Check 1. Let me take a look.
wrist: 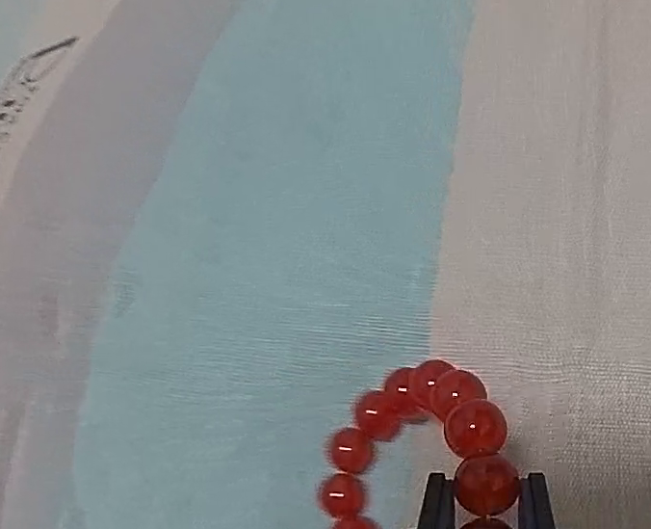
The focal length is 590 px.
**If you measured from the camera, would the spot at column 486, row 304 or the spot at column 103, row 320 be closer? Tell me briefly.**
The spot at column 486, row 304, it seems.

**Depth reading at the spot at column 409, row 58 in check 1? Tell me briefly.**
Around 25.6 centimetres.

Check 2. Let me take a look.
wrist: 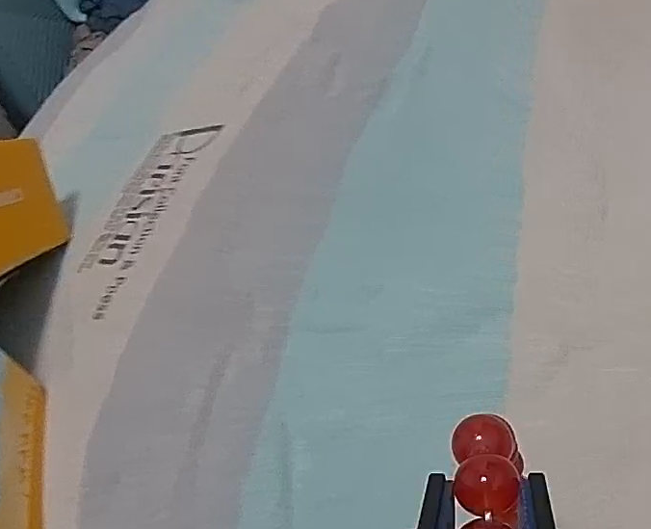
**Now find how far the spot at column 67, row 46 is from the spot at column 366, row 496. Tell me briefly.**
Roughly 116.1 centimetres in a straight line.

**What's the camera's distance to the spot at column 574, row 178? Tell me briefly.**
Around 39.4 centimetres.

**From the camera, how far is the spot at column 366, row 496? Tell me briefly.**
Estimated at 29.9 centimetres.

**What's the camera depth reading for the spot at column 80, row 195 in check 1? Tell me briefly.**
Close to 30.6 centimetres.

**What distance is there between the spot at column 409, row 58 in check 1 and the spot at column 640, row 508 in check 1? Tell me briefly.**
Somewhere around 20.7 centimetres.

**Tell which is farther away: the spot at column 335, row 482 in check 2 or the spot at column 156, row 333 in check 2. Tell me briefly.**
The spot at column 156, row 333 in check 2, I'd say.

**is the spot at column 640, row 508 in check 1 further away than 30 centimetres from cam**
no

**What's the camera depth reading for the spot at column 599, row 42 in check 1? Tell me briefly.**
Estimated at 22.2 centimetres.

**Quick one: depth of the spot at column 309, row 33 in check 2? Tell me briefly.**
72.4 centimetres or so.

